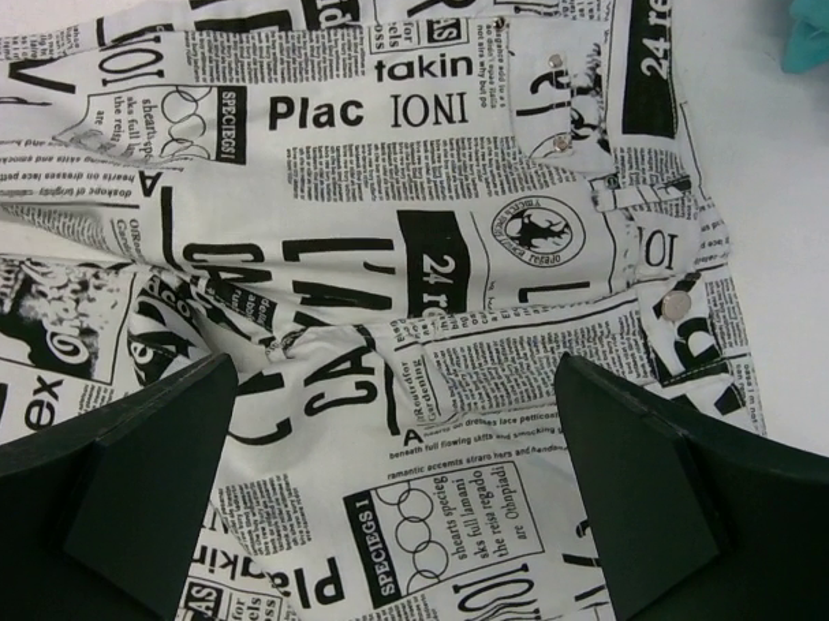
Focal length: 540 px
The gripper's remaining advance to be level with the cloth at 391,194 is 6in.
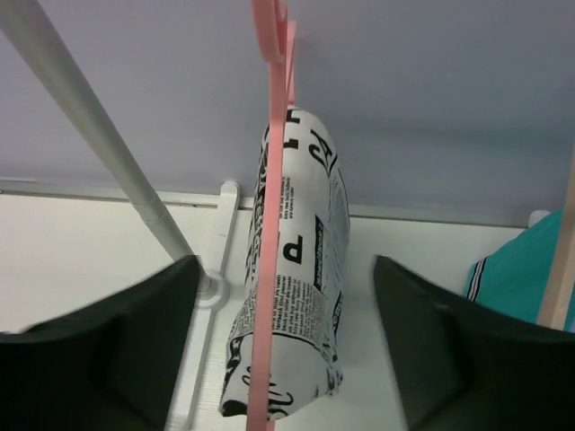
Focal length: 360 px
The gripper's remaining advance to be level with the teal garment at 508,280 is 5in.
